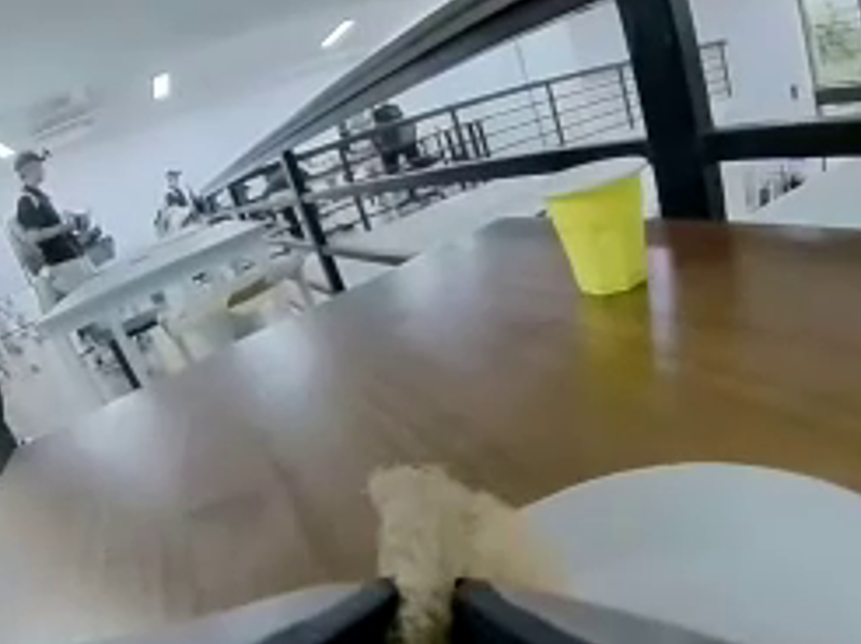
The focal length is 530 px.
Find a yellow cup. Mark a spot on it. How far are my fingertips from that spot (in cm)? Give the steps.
Where the fingertips would meet: at (392, 573), depth ~ 10.7 cm
Yellow cup: at (600, 229), depth ~ 31.9 cm
Ahead = object depth - fingertip depth = 31.9 - 10.7 = 21.2 cm
Right of the fingertips ~ 11.7 cm
Down from the fingertips ~ -11.4 cm
Total distance = sqrt(ahead**2 + right**2 + down**2) = sqrt(21.2**2 + 11.7**2 + (-11.4)**2) = 26.8 cm
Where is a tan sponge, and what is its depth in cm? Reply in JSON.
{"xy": [414, 530], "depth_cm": 11.3}
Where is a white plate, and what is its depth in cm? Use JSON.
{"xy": [806, 603], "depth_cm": 10.7}
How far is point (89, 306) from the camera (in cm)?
150.7
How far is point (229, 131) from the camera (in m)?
4.236
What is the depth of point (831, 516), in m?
0.124
